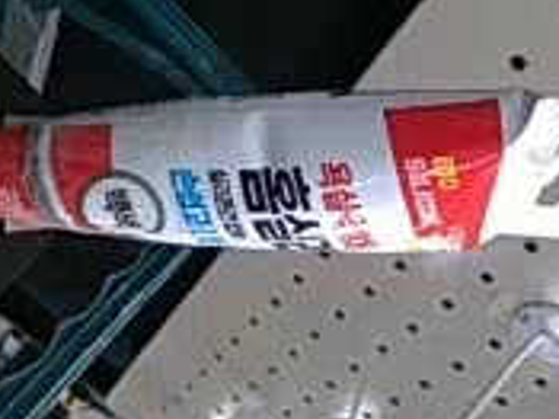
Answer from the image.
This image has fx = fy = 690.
The offset in depth of pixel column 359, row 369 relative to pixel column 289, row 212 is 27.6 cm.
The offset in depth of pixel column 49, row 254 relative to pixel column 68, row 199 is 40.9 cm.
The offset in depth of pixel column 314, row 347 relative to pixel column 544, row 366 is 7.9 cm.
Pixel column 349, row 71 sits 28.5 cm from the camera.
